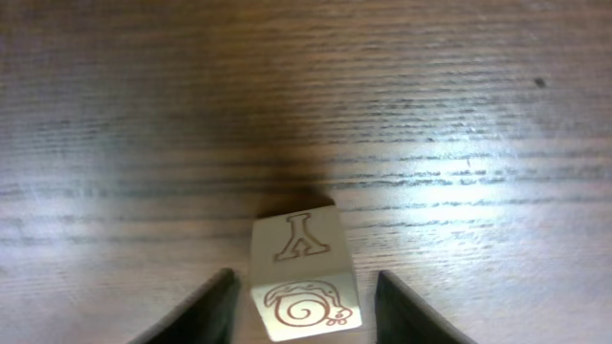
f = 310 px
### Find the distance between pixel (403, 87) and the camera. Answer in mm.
~91 mm.

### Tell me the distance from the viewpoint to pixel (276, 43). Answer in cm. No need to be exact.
~8 cm.

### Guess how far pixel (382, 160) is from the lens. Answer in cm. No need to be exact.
~10 cm.

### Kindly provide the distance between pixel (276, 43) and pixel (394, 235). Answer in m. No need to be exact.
~0.08 m.

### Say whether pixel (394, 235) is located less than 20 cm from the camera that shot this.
Yes.

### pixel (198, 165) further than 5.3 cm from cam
Yes.

